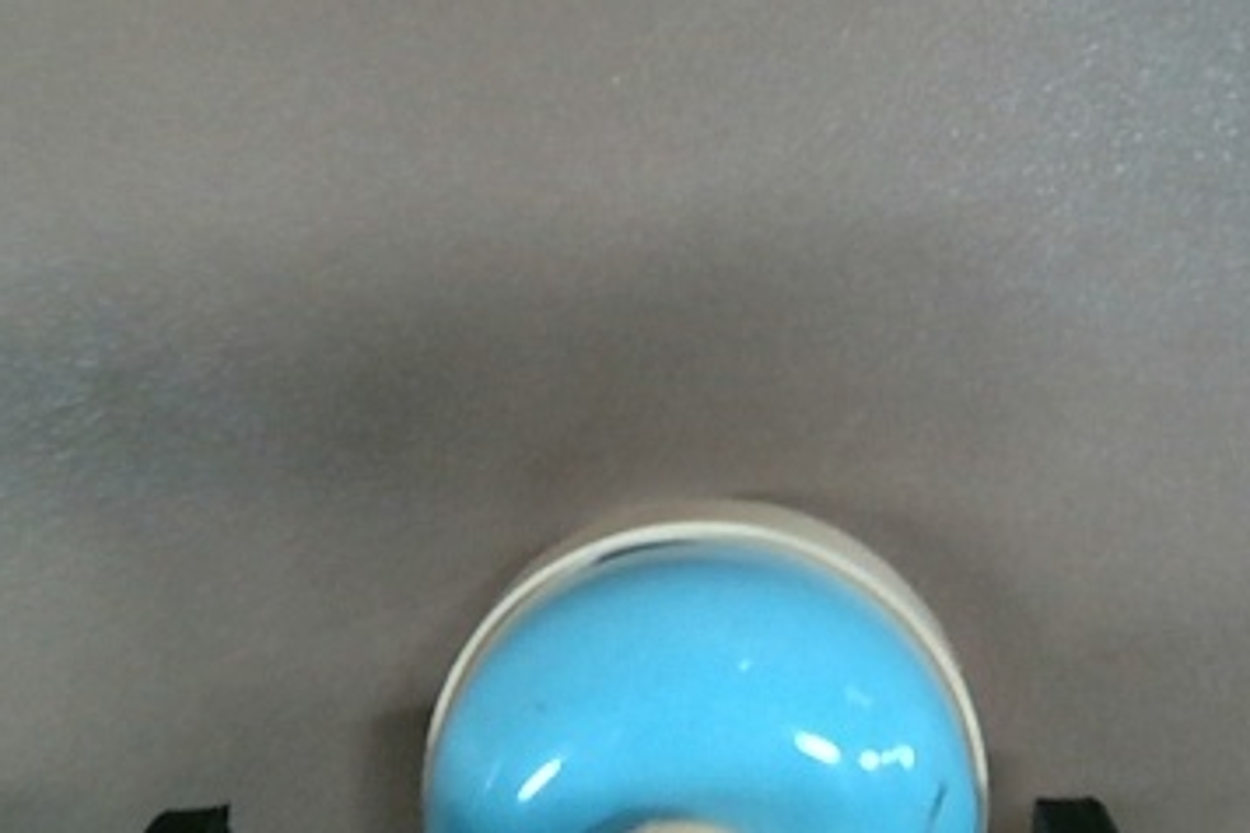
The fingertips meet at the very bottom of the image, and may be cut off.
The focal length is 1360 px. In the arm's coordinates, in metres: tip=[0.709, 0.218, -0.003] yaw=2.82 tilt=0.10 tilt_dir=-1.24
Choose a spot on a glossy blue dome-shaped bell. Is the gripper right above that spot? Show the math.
Glossy blue dome-shaped bell: at (709, 764)
Going straight down, the gripper lands at: (633, 827)
Error right in the image ≈ 0.011 m
Error up in the image ≈ 0.020 m
Image right, in the arm's axes = (cos(yaw), sin(yaw)) = (cos(2.82), sin(2.82)) = (-0.949, 0.316)
Image up, in the arm's axes = (-sin(yaw), cos(yaw)) = (-0.316, -0.949)
Move = error right × image right + error up × image up = 0.011 × (-0.949, 0.316) + 0.020 × (-0.316, -0.949) = (-0.017, -0.016) m
Goal = tip + move = (0.709, 0.218) + (-0.017, -0.016) = (0.692, 0.202) m
Length of the move = √((-0.017)² + (-0.016)²) = 0.023 m
Lined up (within 0.02 m)? 0.023 ≥ 0.02, so no
